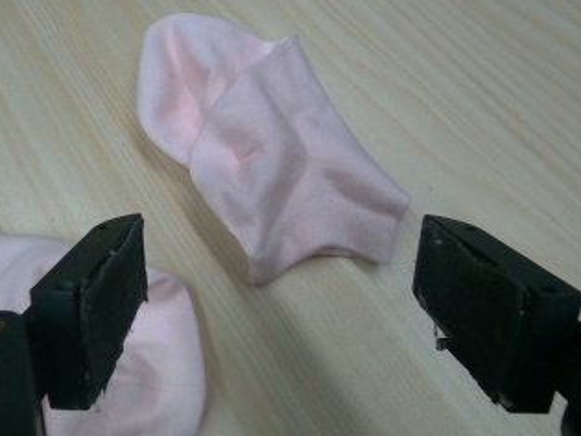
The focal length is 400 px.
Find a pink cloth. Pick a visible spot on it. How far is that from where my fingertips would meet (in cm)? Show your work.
Where the fingertips would meet: pixel (276, 237), depth ≈ 11.2 cm
Pink cloth: pixel (235, 109), depth ≈ 15.7 cm
Forward = object depth − fingertip depth = 15.7 − 11.2 = 4.5 cm
Right of the fingertips ≈ -1.3 cm
Down from the fingertips ≈ -4.7 cm
Straight-line distance = √(forward² + right² + down²) = √(4.5² + (-1.3)² + (-4.7)²) = 6.6 cm
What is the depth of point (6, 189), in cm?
17.7
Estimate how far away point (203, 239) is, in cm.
16.8
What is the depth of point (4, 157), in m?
0.182
